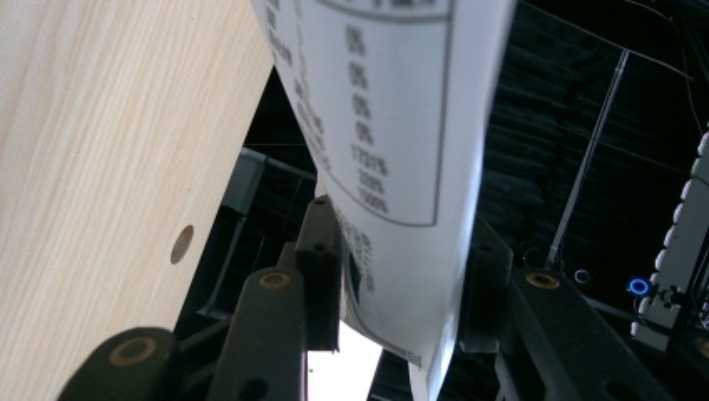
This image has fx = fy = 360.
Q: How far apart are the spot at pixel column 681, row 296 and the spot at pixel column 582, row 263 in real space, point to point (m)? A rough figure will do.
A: 0.50 m.
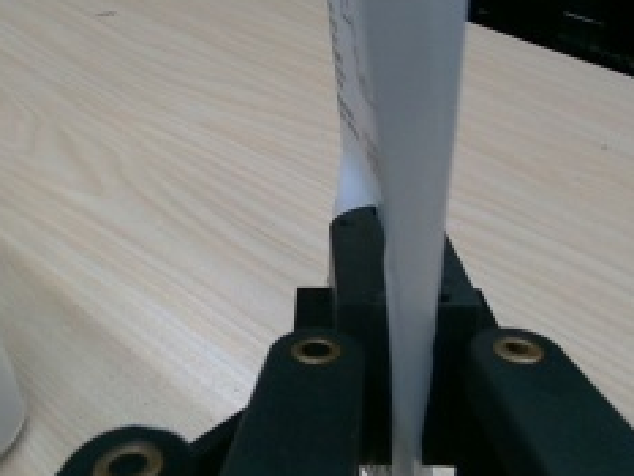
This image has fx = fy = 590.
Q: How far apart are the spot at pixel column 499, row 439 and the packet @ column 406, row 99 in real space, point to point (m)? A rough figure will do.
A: 0.04 m.
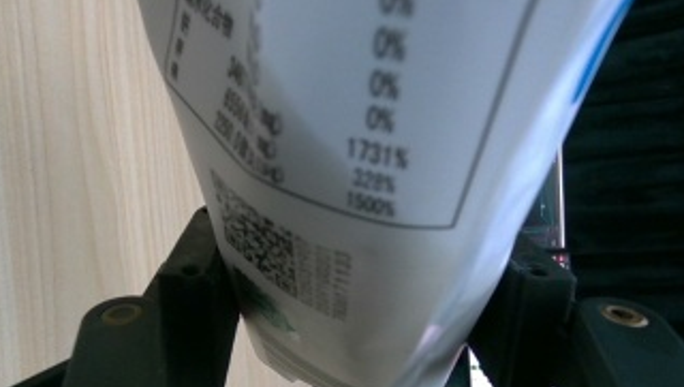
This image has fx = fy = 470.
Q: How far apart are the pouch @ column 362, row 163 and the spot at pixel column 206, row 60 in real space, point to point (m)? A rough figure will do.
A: 0.02 m.
